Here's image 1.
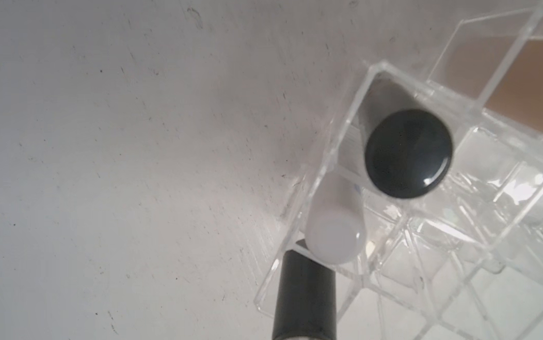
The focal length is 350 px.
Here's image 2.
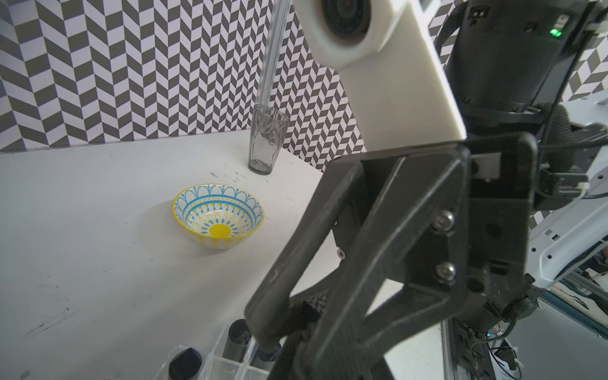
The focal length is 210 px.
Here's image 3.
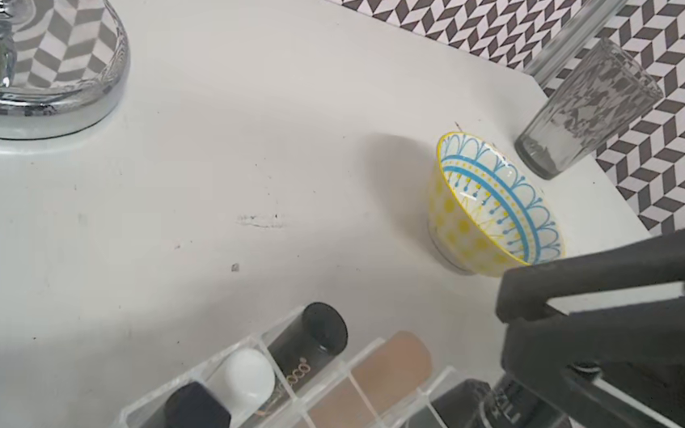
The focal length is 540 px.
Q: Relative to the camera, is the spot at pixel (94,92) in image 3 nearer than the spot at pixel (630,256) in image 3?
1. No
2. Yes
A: 1
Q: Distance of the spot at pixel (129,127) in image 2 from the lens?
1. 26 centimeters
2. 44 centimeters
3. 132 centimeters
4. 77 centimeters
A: 2
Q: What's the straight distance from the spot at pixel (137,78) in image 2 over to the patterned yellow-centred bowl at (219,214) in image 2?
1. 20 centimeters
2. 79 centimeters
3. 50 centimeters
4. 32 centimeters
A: 4
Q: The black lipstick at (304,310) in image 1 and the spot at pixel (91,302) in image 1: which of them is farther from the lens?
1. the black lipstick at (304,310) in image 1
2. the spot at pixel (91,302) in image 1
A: 2
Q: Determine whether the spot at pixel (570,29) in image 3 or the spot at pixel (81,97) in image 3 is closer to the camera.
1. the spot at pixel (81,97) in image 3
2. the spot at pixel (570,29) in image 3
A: 1
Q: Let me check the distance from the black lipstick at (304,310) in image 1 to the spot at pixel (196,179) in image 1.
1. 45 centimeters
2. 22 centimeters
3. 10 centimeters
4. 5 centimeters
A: 3
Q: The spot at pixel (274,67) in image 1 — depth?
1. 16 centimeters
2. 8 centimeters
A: 1
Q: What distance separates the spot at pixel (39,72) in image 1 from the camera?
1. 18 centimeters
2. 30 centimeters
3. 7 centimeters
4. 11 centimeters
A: 1
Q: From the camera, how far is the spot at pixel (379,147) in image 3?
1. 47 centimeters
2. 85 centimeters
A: 1
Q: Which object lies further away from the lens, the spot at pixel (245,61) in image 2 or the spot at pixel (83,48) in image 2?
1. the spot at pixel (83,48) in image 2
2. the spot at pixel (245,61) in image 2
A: 2
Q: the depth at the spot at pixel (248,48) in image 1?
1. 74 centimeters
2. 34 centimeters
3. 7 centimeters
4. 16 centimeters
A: 4
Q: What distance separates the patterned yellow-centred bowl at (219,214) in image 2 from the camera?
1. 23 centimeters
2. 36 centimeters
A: 2
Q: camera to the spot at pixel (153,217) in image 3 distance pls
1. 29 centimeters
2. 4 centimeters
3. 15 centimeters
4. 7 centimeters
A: 1
